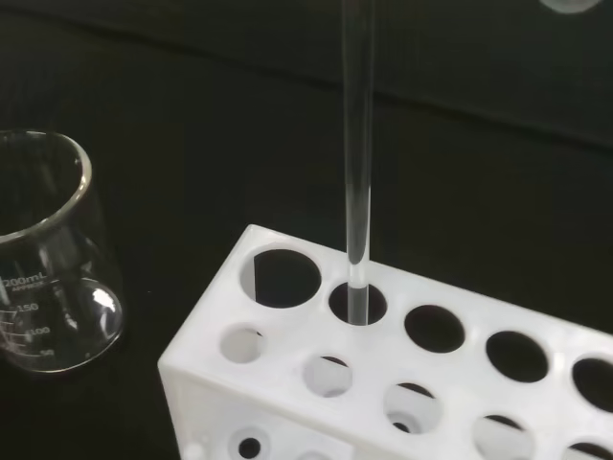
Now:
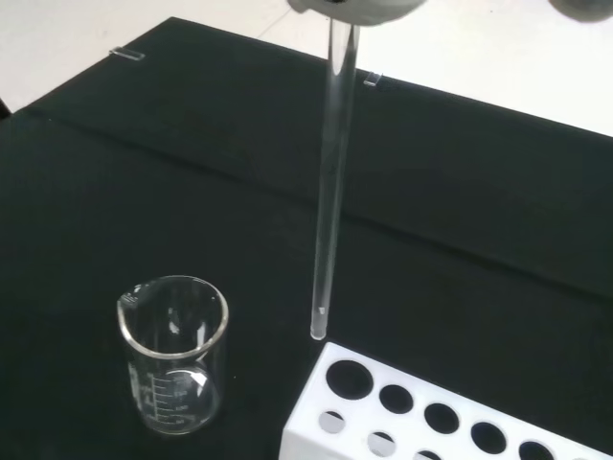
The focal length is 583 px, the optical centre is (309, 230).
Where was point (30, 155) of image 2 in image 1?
out of view
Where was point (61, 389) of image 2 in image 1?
out of view
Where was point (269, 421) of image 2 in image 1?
hidden
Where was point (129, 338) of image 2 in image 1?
out of view
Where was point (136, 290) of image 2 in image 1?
out of view
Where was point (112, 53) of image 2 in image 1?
out of view
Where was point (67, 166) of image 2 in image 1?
out of view
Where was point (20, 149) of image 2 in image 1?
out of view
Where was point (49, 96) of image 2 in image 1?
out of view
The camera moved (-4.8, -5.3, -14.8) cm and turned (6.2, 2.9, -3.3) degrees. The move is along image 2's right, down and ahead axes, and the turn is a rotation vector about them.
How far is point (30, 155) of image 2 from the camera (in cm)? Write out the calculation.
In image 1: out of view, so can't triangulate
Depth ≈ 62.7 cm
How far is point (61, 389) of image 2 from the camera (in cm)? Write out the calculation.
In image 1: out of view, so can't triangulate
Depth ≈ 43.0 cm
